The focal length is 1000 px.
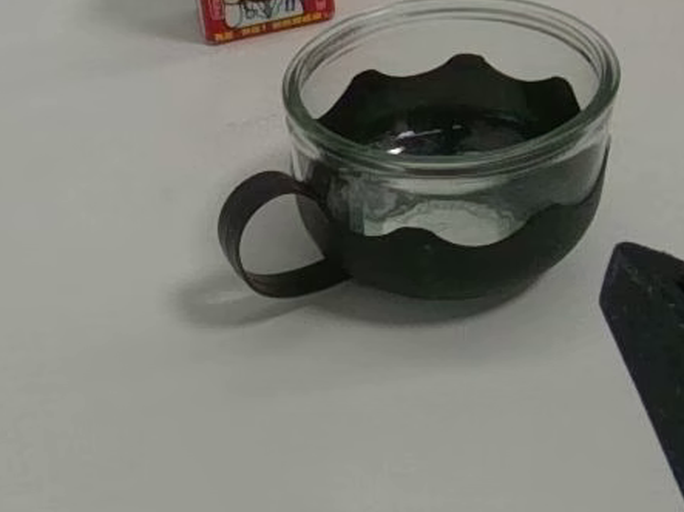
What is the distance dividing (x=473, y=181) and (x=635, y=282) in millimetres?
101

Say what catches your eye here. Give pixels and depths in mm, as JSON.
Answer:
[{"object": "cup", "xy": [457, 184], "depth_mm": 223}]

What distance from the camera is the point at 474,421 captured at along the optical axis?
0.226m

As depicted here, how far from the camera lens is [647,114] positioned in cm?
31.1

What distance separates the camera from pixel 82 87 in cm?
35.3

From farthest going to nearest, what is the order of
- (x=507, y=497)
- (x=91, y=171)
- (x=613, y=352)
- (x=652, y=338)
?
(x=91, y=171) → (x=613, y=352) → (x=507, y=497) → (x=652, y=338)

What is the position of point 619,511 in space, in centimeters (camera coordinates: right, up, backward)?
(5.3, -5.0, -20.7)

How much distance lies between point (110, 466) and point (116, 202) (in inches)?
3.97

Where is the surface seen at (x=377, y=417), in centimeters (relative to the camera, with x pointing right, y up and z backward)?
(0.7, -3.6, -22.8)

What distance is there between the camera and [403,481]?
0.703ft

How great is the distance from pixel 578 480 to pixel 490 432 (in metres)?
0.020

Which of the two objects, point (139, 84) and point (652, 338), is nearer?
point (652, 338)

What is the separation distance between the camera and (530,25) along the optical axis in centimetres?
26.3

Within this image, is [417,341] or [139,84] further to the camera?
[139,84]

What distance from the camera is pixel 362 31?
0.268 m

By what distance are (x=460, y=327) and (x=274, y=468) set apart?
5.9cm

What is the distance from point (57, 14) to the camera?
1.310ft

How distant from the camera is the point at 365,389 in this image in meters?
0.234
